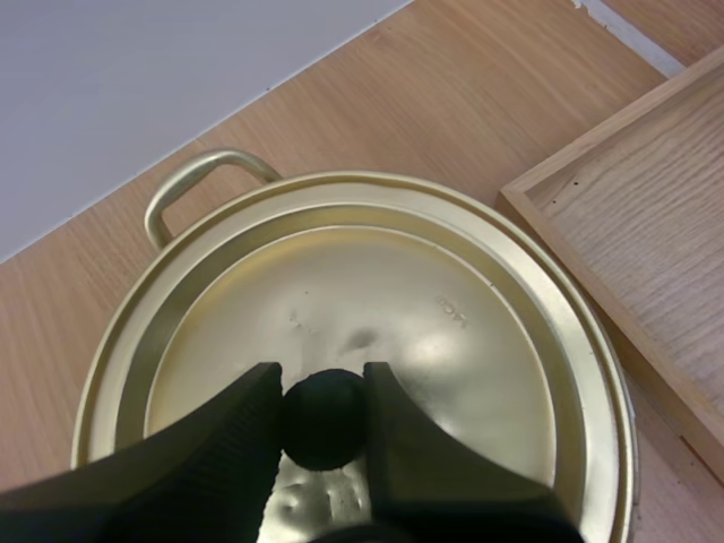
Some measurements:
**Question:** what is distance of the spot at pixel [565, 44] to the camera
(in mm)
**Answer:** 257 millimeters

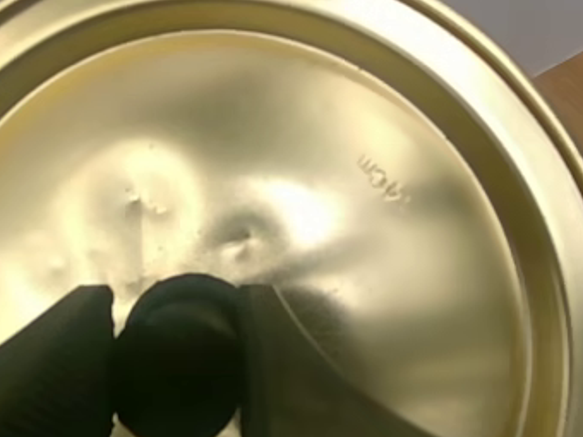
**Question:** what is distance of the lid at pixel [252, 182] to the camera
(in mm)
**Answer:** 152 millimeters

